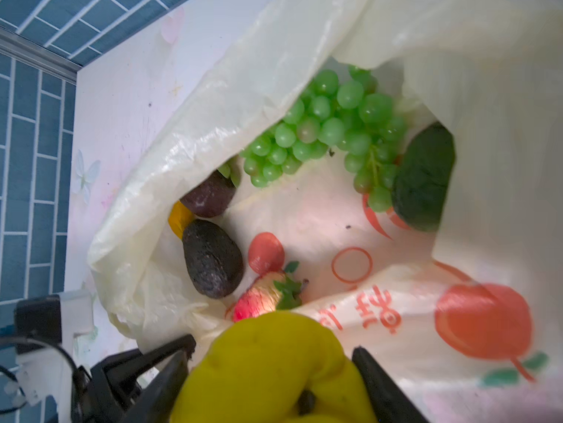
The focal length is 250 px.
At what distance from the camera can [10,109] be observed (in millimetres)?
457

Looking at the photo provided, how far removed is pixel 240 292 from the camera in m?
0.270

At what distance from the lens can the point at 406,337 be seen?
0.504ft

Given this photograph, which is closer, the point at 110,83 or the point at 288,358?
the point at 288,358

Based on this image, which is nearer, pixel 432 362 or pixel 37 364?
pixel 432 362

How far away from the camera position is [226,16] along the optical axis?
0.317 m

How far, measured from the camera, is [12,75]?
459 mm

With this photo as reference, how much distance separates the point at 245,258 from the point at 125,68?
1.299 feet

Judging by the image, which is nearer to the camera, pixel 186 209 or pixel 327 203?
pixel 327 203

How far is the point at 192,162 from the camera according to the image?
0.502 ft

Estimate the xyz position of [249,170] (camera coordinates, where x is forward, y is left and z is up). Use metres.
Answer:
(0.235, 0.030, 0.036)

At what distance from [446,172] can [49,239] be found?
704 mm

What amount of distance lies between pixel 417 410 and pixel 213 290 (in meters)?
0.201

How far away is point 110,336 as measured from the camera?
1.311ft

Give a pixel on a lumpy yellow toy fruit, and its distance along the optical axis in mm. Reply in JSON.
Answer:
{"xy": [267, 373], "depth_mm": 70}

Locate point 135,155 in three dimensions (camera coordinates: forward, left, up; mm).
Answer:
(395, 241, 85)

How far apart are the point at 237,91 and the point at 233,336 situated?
0.112 metres

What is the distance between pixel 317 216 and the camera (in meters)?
0.239
